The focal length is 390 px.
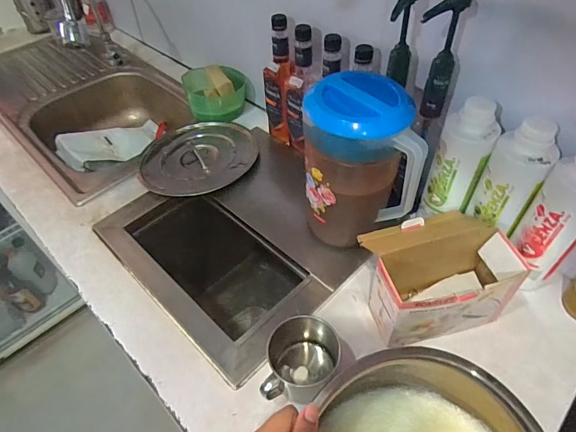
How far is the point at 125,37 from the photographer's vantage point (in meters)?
1.340

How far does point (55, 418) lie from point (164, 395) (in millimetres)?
1342

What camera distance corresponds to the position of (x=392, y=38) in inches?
25.23

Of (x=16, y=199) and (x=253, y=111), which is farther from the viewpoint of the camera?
(x=253, y=111)

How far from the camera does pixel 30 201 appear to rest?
2.699 feet

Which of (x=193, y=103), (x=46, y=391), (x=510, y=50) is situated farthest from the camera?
(x=46, y=391)

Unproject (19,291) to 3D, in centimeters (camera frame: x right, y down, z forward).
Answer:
(-104.9, 29.5, 150.4)

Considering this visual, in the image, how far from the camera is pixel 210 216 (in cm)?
104.1

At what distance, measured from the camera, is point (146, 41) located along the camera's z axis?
4.205 ft

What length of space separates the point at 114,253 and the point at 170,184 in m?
0.182

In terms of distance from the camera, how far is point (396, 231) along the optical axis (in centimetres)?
61.2

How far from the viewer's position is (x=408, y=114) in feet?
1.728

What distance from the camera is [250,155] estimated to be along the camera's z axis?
0.859m

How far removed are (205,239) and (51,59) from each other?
88.7 cm

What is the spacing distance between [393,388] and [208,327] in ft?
0.949

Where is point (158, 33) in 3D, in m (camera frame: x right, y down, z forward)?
(-0.401, -0.567, 1.196)

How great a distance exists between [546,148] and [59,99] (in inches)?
47.06

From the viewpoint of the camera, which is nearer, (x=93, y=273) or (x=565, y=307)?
(x=565, y=307)

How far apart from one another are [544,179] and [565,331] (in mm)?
240

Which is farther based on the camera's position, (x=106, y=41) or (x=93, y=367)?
(x=93, y=367)

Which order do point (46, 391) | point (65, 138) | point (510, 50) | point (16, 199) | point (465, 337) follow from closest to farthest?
1. point (510, 50)
2. point (465, 337)
3. point (16, 199)
4. point (65, 138)
5. point (46, 391)

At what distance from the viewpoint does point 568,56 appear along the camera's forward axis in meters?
0.492

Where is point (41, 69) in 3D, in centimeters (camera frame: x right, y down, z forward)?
(-81.3, -48.1, 126.9)
